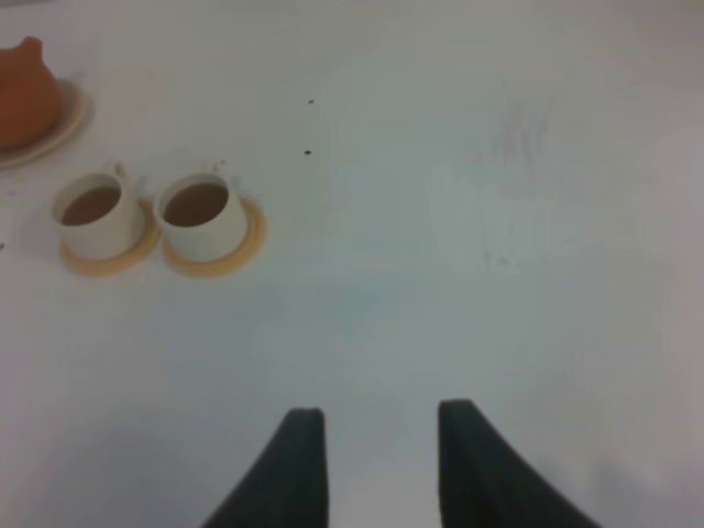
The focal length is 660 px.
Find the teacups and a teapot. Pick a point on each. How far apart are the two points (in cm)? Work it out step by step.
Teacups: pixel (99, 215), depth ≈ 45.6 cm
Teapot: pixel (22, 94), depth ≈ 52.5 cm
Gap in the image plane ≈ 13.2 cm
Depth gap = 52.5 - 45.6 = 6.9 cm
Distance = sqrt(gap in the image plane^2 + depth gap^2) = sqrt(13.2^2 + 6.9^2) = 14.9 cm
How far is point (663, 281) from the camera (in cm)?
39.1
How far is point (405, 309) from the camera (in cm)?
40.5
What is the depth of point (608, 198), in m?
0.435
